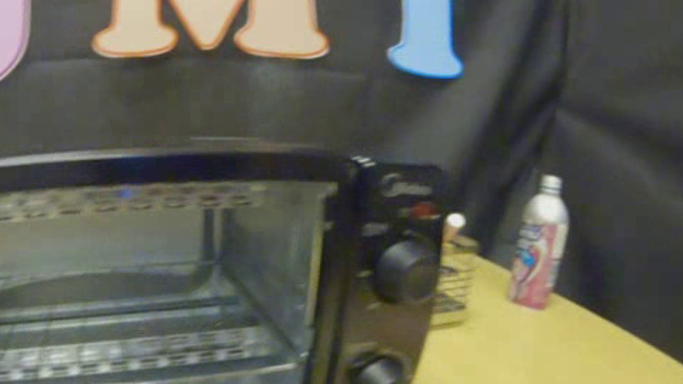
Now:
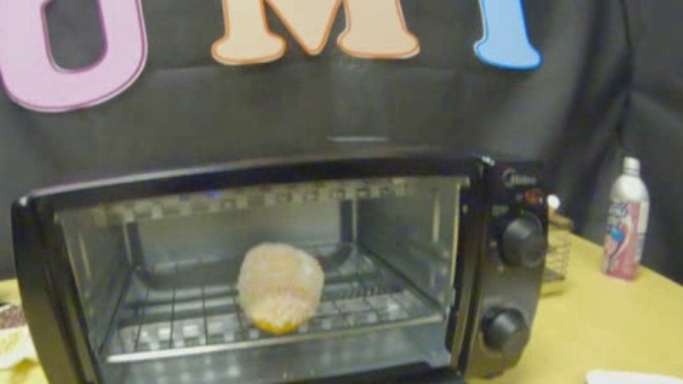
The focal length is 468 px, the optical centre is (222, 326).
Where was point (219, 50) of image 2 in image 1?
[101, 41]
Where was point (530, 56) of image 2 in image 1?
[451, 65]
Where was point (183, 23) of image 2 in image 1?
[73, 12]
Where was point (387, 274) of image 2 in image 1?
[245, 303]
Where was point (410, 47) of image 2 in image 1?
[317, 48]
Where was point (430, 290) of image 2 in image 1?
[286, 328]
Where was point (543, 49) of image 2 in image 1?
[467, 58]
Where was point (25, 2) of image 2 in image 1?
out of view
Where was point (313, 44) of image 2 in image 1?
[207, 39]
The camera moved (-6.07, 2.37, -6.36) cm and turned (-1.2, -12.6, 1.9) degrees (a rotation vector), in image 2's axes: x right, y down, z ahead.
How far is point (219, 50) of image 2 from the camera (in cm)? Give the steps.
Same point in image 1: (101, 41)
Lens distortion: too large to triangulate
Depth by eye ≈ 62.1 cm
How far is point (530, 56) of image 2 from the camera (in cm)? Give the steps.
Same point in image 1: (451, 65)
Lens distortion: too large to triangulate
Depth by eye ≈ 59.4 cm
